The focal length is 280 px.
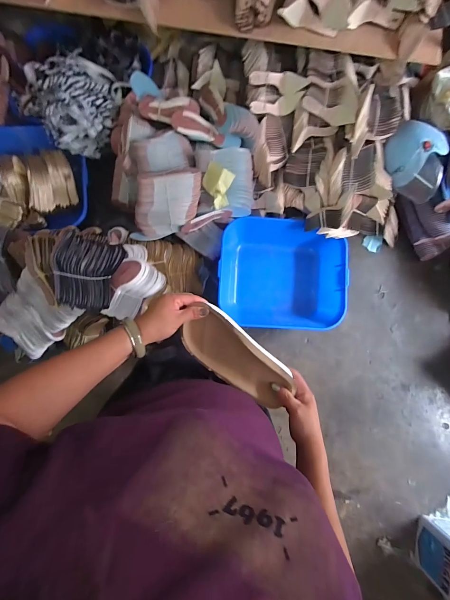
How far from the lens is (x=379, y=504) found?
139.1 centimetres

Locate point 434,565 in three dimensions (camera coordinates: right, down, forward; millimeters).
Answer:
(988, 1252, 1313)

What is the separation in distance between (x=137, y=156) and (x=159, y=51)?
0.735m

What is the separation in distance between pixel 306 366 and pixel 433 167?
1.058m

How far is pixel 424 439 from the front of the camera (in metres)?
1.415

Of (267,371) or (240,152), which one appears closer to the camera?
(267,371)

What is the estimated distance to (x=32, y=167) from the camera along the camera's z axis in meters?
1.276

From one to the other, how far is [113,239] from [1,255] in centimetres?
39.6

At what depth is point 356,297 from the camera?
1.487 m

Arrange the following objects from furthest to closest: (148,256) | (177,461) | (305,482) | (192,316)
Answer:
(148,256) > (192,316) > (305,482) > (177,461)

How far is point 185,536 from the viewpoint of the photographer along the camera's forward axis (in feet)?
0.611

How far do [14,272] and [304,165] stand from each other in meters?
1.275

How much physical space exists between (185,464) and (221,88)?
5.358ft

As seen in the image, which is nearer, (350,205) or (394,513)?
(350,205)

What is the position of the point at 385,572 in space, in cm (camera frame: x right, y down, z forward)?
(80.6, 136.6, 139.6)

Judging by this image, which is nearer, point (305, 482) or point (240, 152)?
point (305, 482)

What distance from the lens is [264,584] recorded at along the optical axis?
0.186m

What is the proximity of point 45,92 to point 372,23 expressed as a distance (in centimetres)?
140.1

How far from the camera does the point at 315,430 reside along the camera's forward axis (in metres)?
0.483

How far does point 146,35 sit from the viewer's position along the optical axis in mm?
1390

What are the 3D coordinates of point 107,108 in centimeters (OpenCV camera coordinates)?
(-53.5, -86.8, 126.2)

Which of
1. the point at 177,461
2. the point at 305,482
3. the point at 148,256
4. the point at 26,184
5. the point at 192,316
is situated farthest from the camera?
the point at 26,184

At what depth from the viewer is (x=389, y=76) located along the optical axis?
1330 mm
